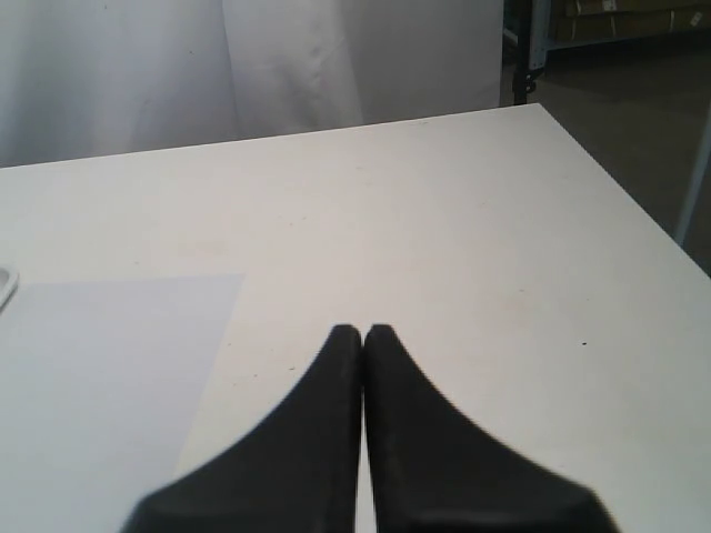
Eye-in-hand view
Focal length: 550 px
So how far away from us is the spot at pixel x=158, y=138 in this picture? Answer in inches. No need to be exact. ~33 in
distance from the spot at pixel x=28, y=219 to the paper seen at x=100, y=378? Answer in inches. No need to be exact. ~10 in
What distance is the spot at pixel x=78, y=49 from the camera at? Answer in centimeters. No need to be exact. ~77 cm
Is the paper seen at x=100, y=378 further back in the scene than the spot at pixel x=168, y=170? no
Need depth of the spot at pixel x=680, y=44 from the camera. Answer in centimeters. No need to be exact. ~308 cm
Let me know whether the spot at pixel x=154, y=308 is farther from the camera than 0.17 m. yes
